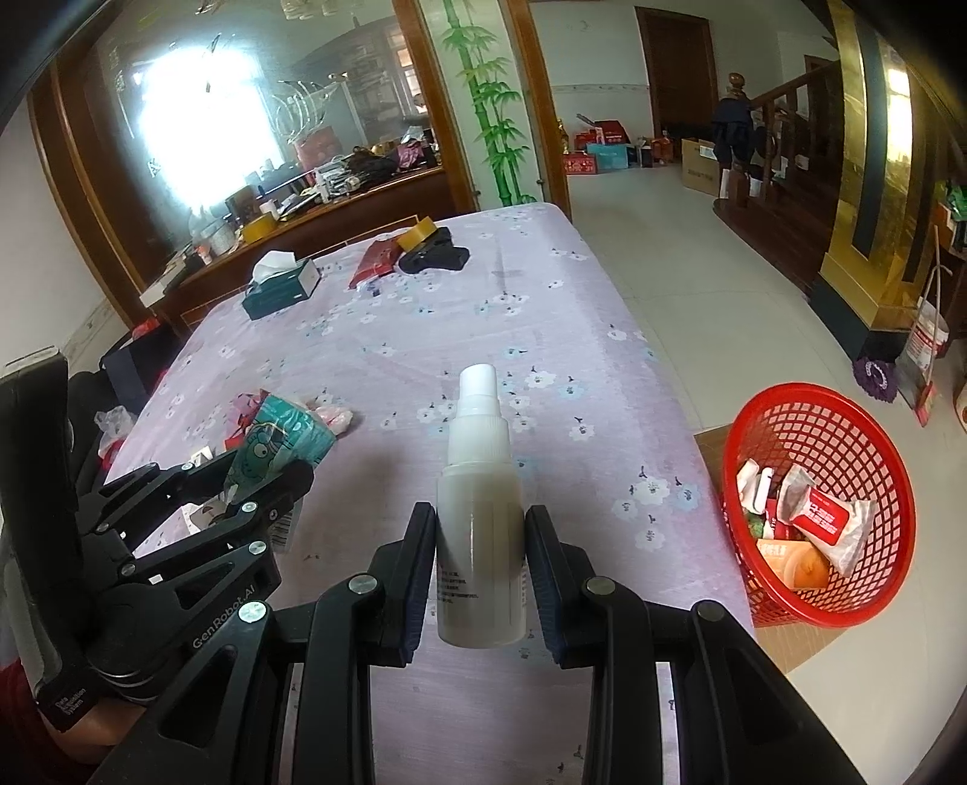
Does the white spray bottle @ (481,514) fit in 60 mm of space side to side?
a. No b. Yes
b
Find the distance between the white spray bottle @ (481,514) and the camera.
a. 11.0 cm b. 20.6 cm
a
